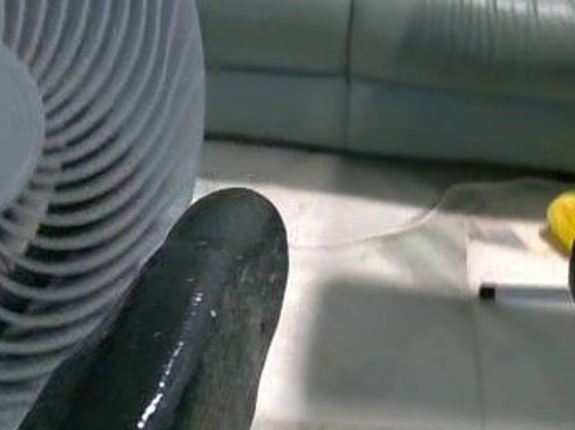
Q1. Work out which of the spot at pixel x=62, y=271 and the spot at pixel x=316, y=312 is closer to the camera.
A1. the spot at pixel x=62, y=271

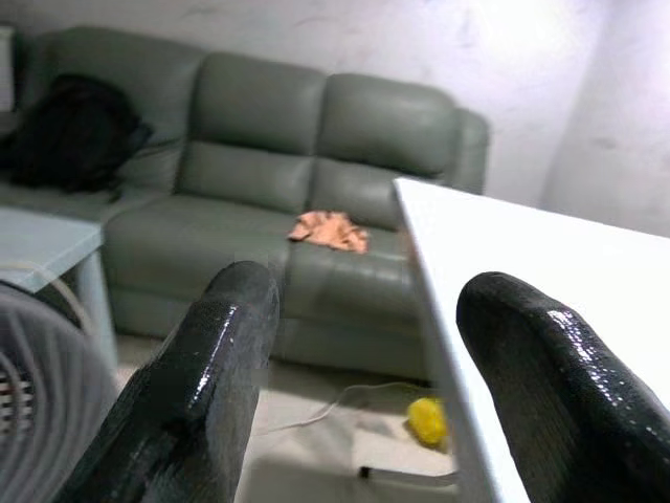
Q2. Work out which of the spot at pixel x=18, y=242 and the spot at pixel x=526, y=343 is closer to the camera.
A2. the spot at pixel x=526, y=343

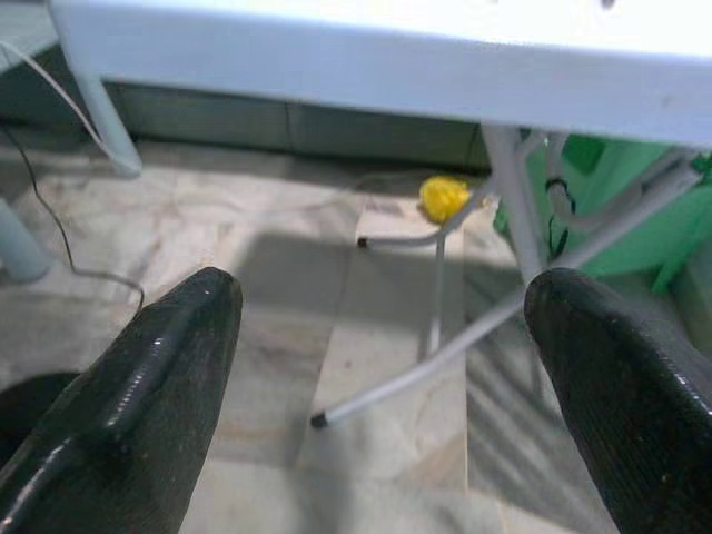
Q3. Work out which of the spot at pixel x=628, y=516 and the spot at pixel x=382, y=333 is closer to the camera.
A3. the spot at pixel x=628, y=516

